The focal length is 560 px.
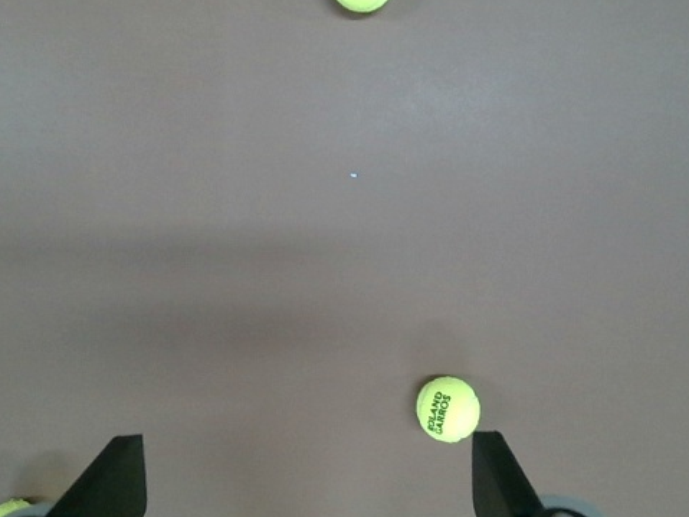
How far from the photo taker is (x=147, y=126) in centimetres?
59.7

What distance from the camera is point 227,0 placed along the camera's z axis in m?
0.572

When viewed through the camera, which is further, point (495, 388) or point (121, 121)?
point (495, 388)

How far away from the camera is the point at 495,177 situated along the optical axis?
23.74 inches

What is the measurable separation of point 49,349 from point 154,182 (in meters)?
0.233

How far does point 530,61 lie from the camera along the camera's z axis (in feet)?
1.903

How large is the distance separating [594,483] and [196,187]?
579 mm

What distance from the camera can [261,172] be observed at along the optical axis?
60.5 centimetres

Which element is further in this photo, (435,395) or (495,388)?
(495,388)

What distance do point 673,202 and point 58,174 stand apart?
678 millimetres

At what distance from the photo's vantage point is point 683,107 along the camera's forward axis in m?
0.587

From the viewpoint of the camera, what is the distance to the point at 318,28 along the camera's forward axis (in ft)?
1.891

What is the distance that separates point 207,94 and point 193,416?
1.208 feet

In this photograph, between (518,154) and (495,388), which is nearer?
(518,154)

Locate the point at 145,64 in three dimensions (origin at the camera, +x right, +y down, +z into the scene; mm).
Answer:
(-212, -207, 585)

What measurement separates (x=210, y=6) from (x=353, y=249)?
0.981ft

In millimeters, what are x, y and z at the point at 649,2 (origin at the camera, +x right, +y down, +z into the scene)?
(320, -268, 568)

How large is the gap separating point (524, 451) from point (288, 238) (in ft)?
1.224

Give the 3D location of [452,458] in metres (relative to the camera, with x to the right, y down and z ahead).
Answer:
(0.127, 0.236, 0.664)

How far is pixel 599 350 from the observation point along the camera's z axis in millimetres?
637

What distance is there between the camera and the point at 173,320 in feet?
2.087
